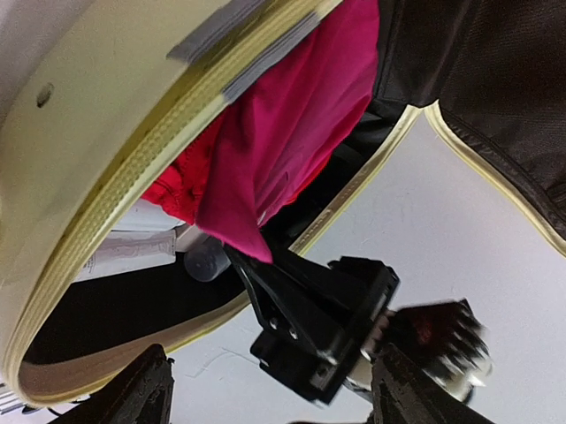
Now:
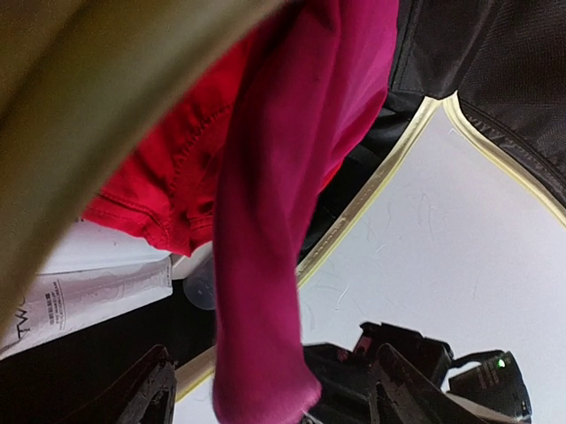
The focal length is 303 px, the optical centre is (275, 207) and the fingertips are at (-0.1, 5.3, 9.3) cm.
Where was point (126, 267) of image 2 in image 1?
[142, 233]
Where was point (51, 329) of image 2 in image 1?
[83, 272]
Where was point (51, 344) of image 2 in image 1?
[80, 287]
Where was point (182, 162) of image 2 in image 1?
[191, 151]
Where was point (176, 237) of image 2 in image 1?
[184, 206]
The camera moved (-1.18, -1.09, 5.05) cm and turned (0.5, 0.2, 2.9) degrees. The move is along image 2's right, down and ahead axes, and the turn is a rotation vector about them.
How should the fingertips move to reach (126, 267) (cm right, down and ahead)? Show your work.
In image 1: (142, 233)
Lens distortion: too large to triangulate
Depth by eye: about 17.6 cm
Right of the camera: about -9.6 cm
Down from the camera: about 3.8 cm
From the fingertips = (right, down, depth) - fingertips = (-9.6, 3.8, 17.6) - (-0.1, 5.3, 9.3) = (-9.5, -1.5, 8.3) cm
Between the fingers? no
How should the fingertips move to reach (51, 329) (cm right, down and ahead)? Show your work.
In image 1: (83, 272)
Lens distortion: too large to triangulate
Depth by eye: about 10.8 cm
Right of the camera: about -10.6 cm
Down from the camera: about 5.8 cm
From the fingertips = (right, down, depth) - fingertips = (-10.6, 5.8, 10.8) - (-0.1, 5.3, 9.3) = (-10.5, 0.5, 1.5) cm
Between the fingers? no
